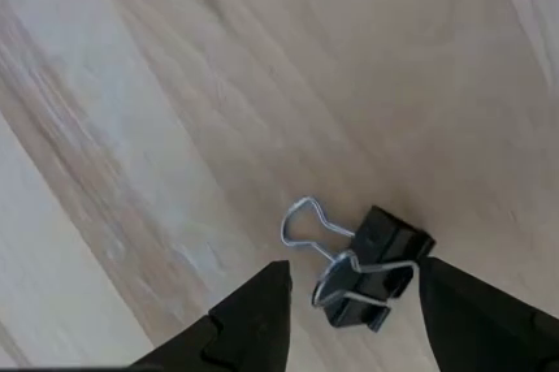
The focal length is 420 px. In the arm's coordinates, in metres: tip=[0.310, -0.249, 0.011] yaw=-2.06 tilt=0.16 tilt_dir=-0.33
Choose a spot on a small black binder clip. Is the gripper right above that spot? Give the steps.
Small black binder clip: pixel (373, 273)
Spot straight below the gripper: (349, 261)
Error right in the image ~ 0.007 m
Error up in the image ~ -0.003 m
Image right, in the arm's axes = (cos(yaw), sin(yaw)) = (cos(-2.06), sin(-2.06)) = (-0.470, -0.883)
Image up, in the arm's axes = (-sin(yaw), cos(yaw)) = (0.883, -0.470)
Move = error right * image right + error up * image up = 0.007 * (-0.470, -0.883) + (-0.003) * (0.883, -0.470) = (-0.006, -0.005) m
Target = tip + move = (0.310, -0.249) + (-0.006, -0.005) = (0.304, -0.254) m
Length of the move = sqrt((-0.006)**2 + (-0.005)**2) = 0.008 m
Lined up (within 0.02 m)? 0.008 < 0.02, so yes
